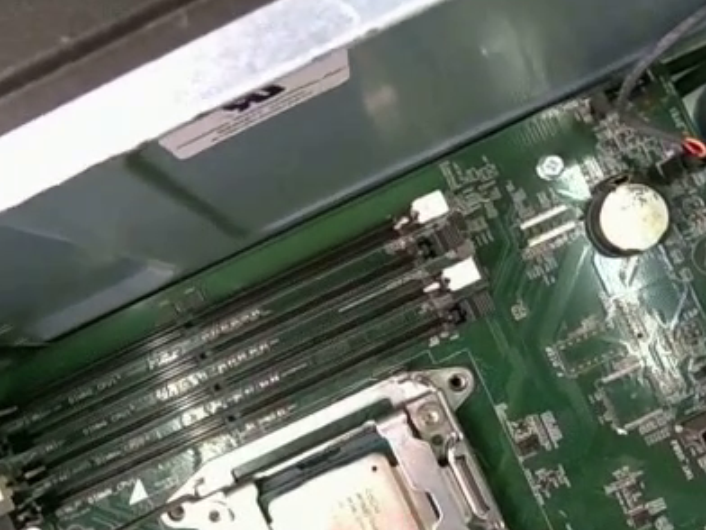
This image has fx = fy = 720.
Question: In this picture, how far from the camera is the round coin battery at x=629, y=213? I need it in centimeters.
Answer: 21.1

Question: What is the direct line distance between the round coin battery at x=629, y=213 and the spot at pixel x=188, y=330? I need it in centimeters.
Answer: 13.4

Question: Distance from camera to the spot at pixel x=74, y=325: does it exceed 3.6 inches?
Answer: yes

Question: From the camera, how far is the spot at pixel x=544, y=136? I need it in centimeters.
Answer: 21.8

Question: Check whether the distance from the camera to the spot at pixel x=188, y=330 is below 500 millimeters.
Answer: yes

